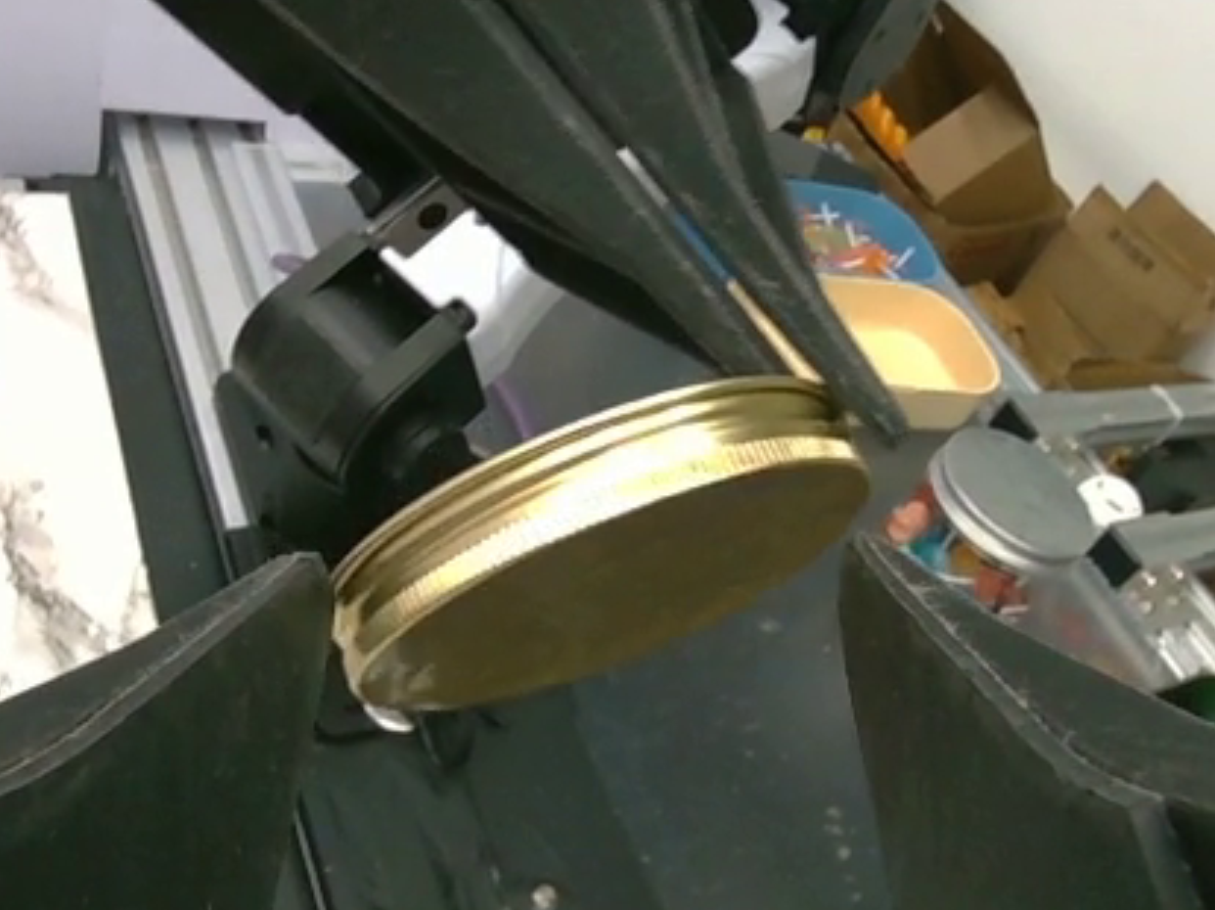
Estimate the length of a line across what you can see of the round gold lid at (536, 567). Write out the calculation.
Physical span ≈ 7.1 cm
Edge pixels: (342, 645), (849, 442)
Span in the image = √((849 − 342)² + (645 − 442)²) = 546 px
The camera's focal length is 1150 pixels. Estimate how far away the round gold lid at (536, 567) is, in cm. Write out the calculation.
Distance from the camera = focal length × physical span / span in the image = 1150 × 7.1 / 546 = 15.0 cm
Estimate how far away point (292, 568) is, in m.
0.13
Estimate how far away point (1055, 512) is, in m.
0.57
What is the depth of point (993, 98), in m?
2.19
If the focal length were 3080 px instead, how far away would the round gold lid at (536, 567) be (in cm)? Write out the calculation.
Distance from the camera = focal length × physical span / span in the image = 3080 × 7.1 / 546 = 40.1 cm
